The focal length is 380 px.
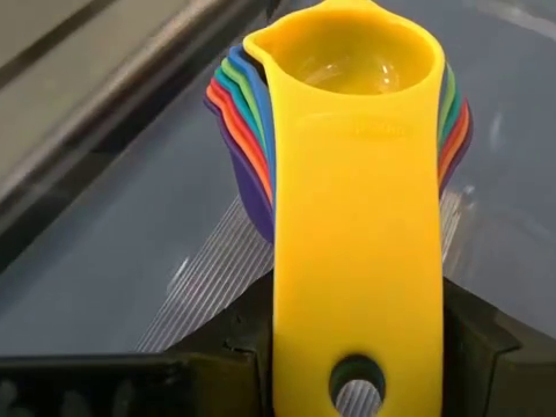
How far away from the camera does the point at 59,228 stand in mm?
209

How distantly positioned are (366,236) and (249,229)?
139 millimetres

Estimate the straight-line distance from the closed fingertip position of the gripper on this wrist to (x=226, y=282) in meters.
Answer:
0.102

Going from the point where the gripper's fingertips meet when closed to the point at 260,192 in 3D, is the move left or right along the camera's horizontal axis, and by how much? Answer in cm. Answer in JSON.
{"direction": "left", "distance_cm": 2.5}

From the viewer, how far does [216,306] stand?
0.192m

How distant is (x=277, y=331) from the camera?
71mm

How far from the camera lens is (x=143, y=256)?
0.203m

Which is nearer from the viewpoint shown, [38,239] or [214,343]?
[214,343]

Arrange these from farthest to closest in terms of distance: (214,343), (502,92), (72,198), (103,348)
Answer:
(502,92)
(72,198)
(103,348)
(214,343)

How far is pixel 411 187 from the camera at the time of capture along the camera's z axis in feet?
0.246

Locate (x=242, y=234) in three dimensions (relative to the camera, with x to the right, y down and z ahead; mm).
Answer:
(-19, 14, 207)

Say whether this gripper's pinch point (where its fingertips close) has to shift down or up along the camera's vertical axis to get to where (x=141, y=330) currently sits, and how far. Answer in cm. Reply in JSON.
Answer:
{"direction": "down", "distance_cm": 3.9}

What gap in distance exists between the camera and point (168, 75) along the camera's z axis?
246mm

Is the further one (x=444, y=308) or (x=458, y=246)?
(x=458, y=246)

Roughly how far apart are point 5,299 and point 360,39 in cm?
20.4

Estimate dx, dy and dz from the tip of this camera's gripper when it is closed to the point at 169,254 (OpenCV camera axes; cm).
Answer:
(-7.8, 0.4, 9.5)

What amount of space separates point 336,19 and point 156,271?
154mm

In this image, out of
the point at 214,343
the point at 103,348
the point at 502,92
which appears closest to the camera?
the point at 214,343

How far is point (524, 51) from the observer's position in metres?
0.271

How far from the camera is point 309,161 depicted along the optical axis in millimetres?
77

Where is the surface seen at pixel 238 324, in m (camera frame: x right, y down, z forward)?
(-0.007, 0.021, 0.068)

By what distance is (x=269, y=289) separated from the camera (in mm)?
84

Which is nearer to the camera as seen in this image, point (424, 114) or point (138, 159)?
point (424, 114)

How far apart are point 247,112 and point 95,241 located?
0.492ft

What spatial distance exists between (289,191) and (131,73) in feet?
0.687

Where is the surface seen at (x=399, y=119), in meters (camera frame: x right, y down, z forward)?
(0.026, -0.019, 0.078)
